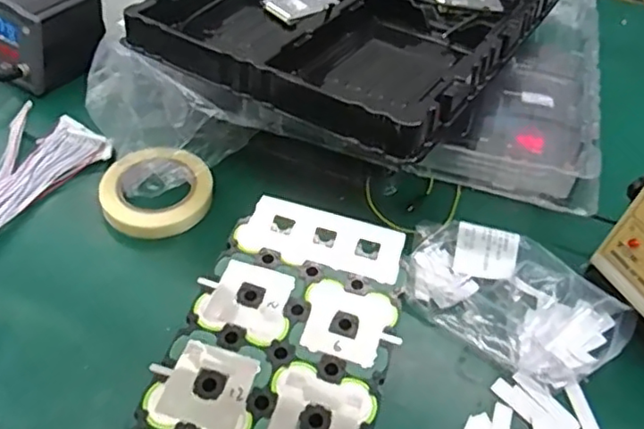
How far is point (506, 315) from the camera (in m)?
0.560
